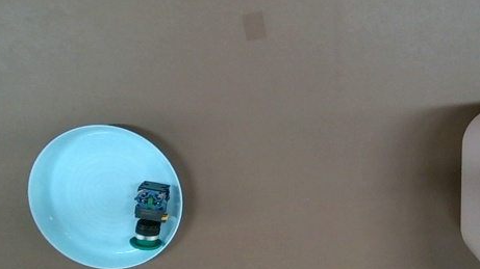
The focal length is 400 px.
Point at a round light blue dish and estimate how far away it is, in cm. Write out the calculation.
Location: (86, 175)
Endpoints: (28, 196), (181, 196)
Span in pixels = 181 - 28 = 153 px
Actual span ≈ 18.4 cm
Distance = focal length × actual span / span in pixels = 400 × 18.4 / 153 = 48.1 cm
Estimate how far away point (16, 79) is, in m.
0.469
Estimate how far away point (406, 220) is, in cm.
51.8
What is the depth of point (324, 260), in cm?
52.8
